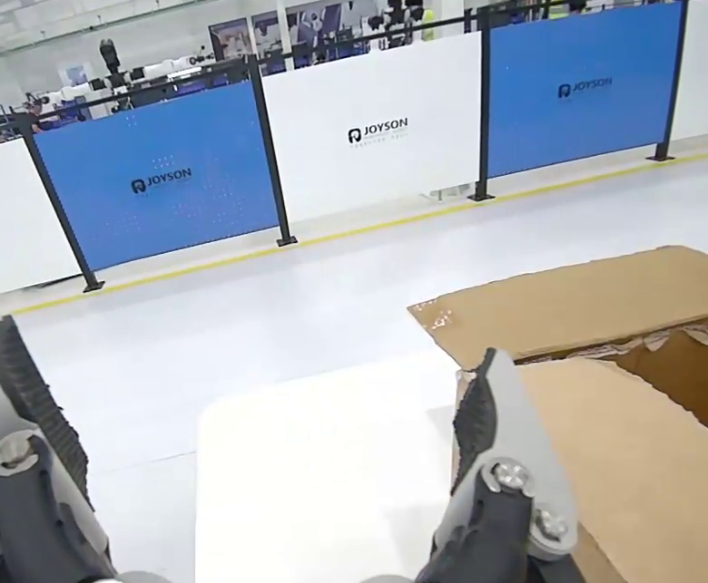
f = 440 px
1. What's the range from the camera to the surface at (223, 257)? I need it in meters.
Roughly 2.951 m from the viewpoint.
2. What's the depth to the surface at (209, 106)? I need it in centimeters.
Its depth is about 260.0 cm.
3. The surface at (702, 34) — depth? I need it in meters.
Depth: 3.357 m.
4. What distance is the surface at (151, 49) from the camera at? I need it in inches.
Maybe 248.5 in.
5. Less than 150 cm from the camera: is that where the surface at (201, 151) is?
no
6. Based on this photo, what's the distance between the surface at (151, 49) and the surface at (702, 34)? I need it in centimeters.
It's about 641.8 cm.
